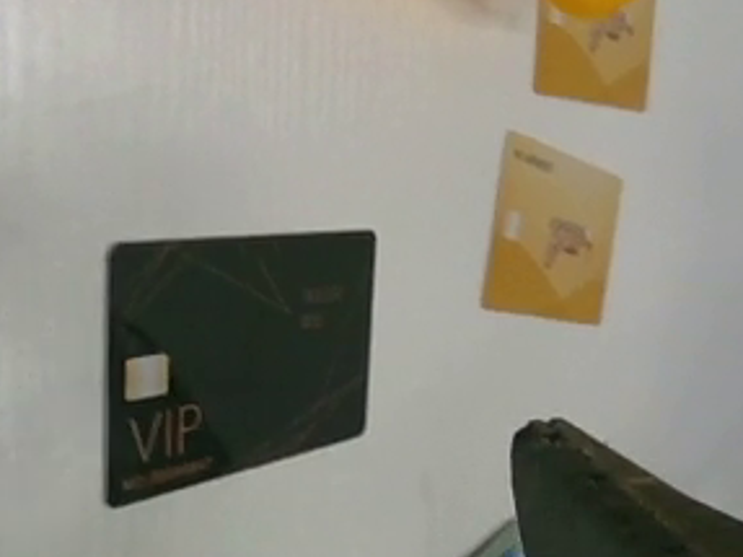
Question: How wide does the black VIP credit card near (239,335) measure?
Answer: 0.052 meters.

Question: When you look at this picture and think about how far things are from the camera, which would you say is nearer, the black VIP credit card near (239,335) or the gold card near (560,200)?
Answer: The black VIP credit card.

